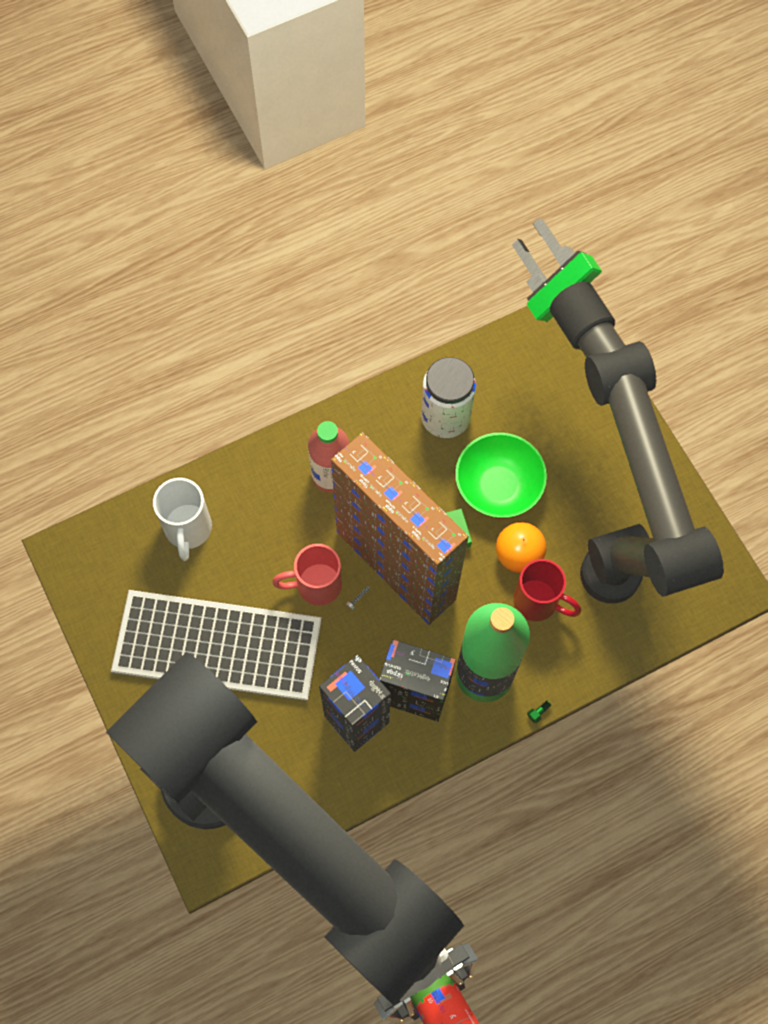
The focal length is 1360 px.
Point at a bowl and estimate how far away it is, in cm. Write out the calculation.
Position in the image: (501, 475)
Edge pixels: (456, 475), (545, 475)
Span in pixels = 545 - 456 = 89 px
Real span ~ 14.0 cm
Depth = focal length * real span / span in pixels = 1360 * 14.0 / 89 = 213.9 cm
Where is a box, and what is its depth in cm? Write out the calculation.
Position in the image: (417, 679)
Edge pixels: (382, 670), (447, 690)
Span in pixels = sqrt((447 - 382)**2 + (690 - 670)**2) = 68 px
Real span ~ 9.7 cm
Depth = focal length * real span / span in pixels = 1360 * 9.7 / 68 = 194.0 cm
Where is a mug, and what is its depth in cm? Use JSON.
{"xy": [180, 508], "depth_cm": 216.0}
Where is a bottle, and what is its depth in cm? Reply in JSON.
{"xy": [323, 452], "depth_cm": 204.8}
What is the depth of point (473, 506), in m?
2.122
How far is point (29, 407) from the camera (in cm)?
302.3
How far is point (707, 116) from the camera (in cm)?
329.7
